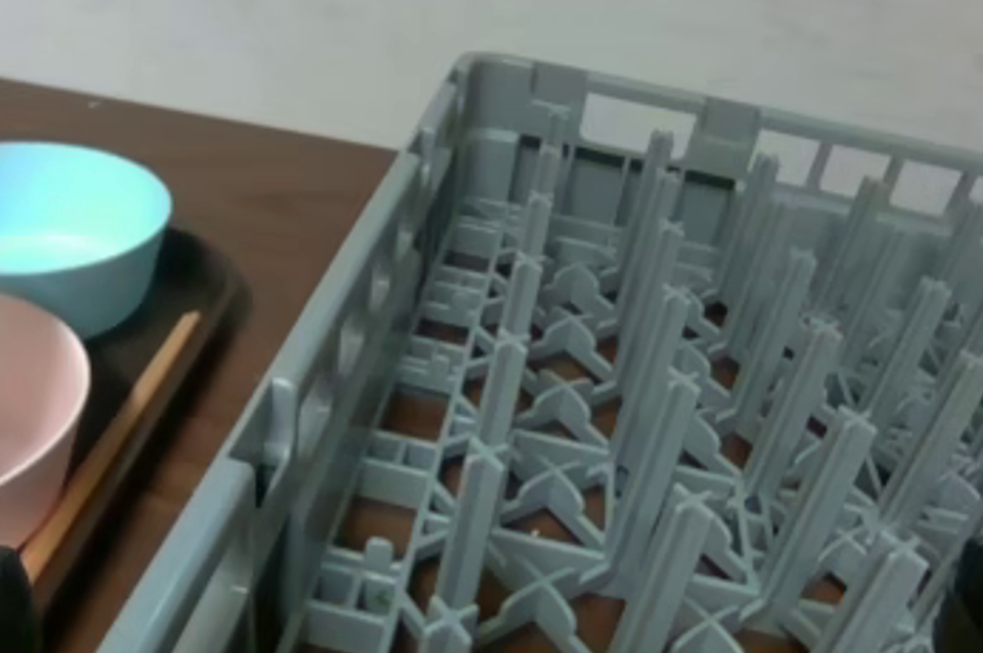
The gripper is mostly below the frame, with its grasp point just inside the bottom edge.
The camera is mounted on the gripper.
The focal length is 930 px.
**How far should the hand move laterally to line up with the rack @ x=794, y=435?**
Right 124 millimeters

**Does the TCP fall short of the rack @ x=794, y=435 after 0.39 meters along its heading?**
Nope

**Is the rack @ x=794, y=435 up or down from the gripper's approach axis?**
Down

